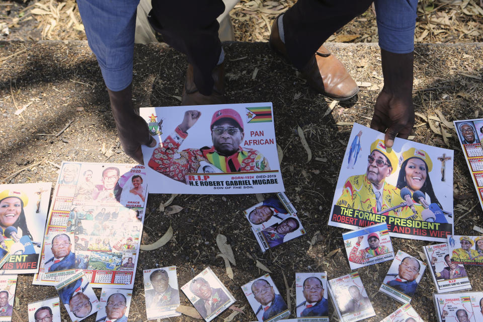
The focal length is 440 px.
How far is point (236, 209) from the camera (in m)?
1.014
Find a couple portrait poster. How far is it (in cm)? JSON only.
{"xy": [395, 186], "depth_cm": 100.9}
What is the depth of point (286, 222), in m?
0.999
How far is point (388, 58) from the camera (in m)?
0.890
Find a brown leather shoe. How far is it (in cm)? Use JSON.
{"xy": [321, 70], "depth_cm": 108.4}
